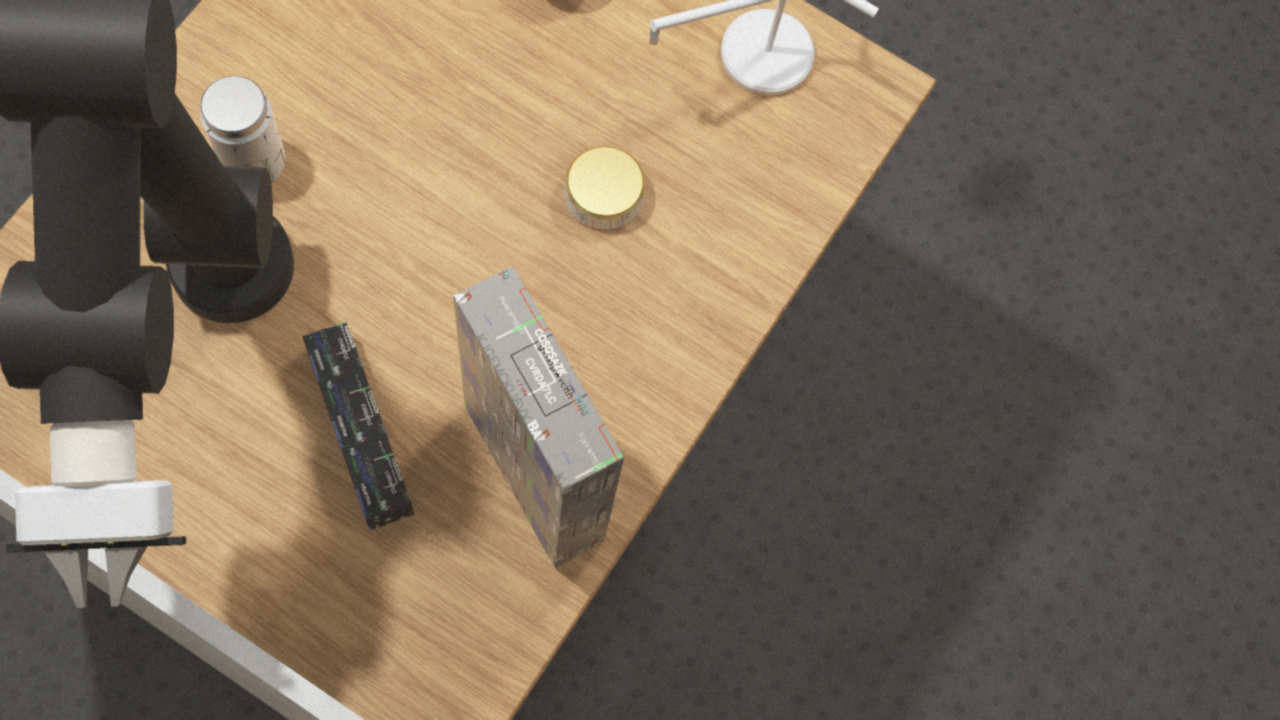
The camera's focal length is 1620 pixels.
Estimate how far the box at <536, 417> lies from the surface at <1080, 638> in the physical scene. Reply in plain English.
The distance from the surface at <1080, 638> to the box at <536, 417> is 149 centimeters.

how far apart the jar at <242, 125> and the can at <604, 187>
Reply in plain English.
The distance separating the jar at <242, 125> and the can at <604, 187> is roughly 37 centimeters.

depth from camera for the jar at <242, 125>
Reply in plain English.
The distance from the camera to the jar at <242, 125> is 159 centimeters.

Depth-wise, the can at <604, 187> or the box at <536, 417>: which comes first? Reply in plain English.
Measured from the camera, the closer of the can at <604, 187> and the box at <536, 417> is the box.

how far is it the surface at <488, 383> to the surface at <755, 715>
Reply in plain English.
The direct distance between the surface at <488, 383> and the surface at <755, 715> works out to 121 centimeters.

